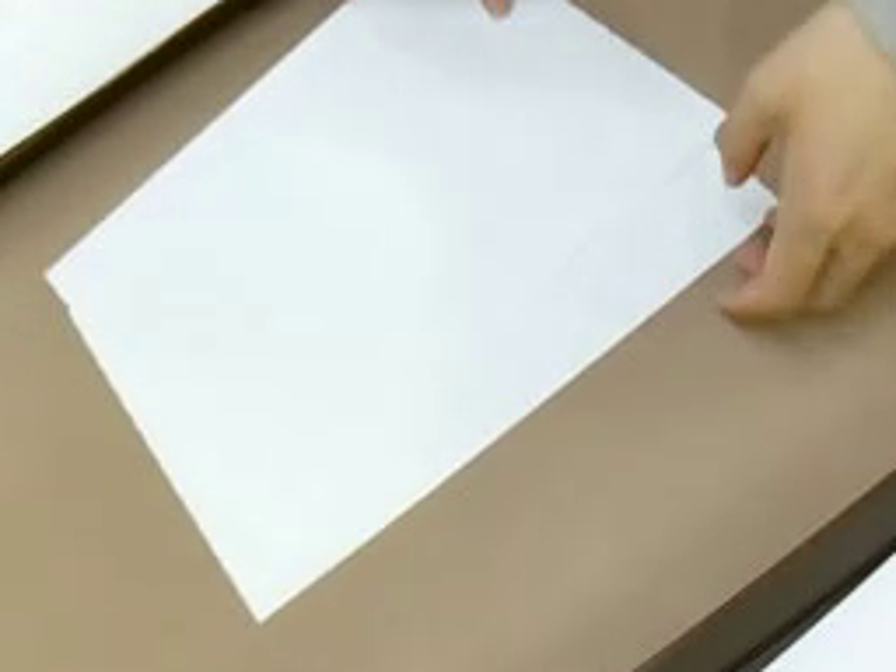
width (the paper located at (449, 201)): 30.4 cm
estimated depth of the paper located at (449, 201): 59.6 cm
